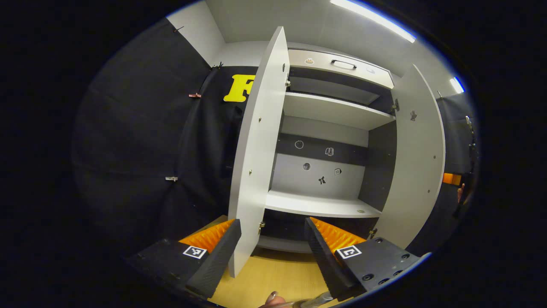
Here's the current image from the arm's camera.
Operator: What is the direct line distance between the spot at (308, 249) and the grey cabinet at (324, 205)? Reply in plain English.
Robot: The distance is about 22.1 cm.
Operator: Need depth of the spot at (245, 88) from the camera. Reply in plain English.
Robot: Estimated at 98.6 cm.
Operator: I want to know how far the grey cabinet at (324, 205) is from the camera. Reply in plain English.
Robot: Roughly 49.8 cm.
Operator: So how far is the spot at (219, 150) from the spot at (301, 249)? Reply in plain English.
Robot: Straight line: 87.1 cm.
